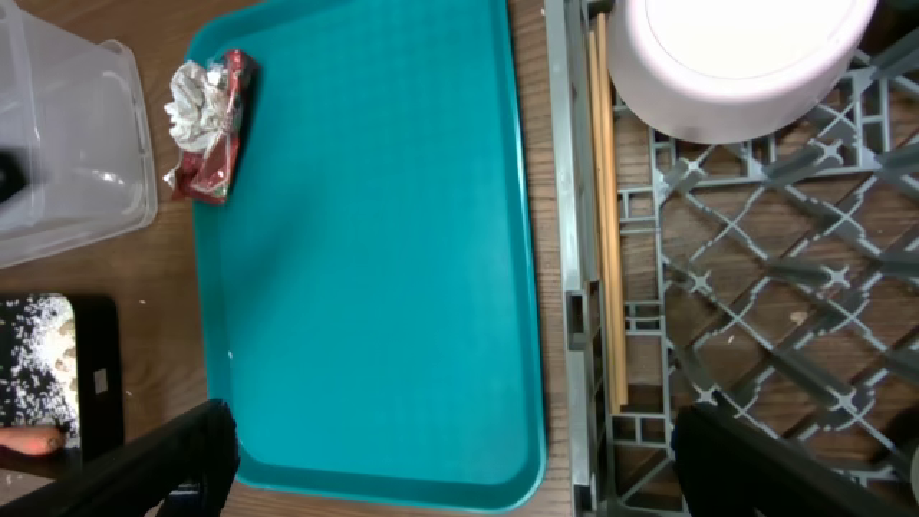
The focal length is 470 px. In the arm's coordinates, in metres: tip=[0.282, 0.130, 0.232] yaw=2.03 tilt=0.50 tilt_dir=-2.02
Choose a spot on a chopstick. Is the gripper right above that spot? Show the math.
Chopstick: at (600, 95)
Where the gripper would land: (568, 295)
Gap right in the image ≈ 0.020 m
Gap up in the image ≈ 0.126 m
Image right, in the arm's axes = (cos(yaw), sin(yaw)) = (cos(2.03), sin(2.03)) = (-0.443, 0.896)
Image up, in the arm's axes = (-sin(yaw), cos(yaw)) = (-0.896, -0.443)
Move = gap right × image right + gap up × image up = 0.020 × (-0.443, 0.896) + 0.126 × (-0.896, -0.443) = (-0.122, -0.038) m
Target = tip + move = (0.282, 0.130) + (-0.122, -0.038) = (0.160, 0.092) m
Distance to move = √((-0.122)² + (-0.038)²) = 0.128 m
Lined up (within 0.02 m)? 0.128 ≥ 0.02, so no
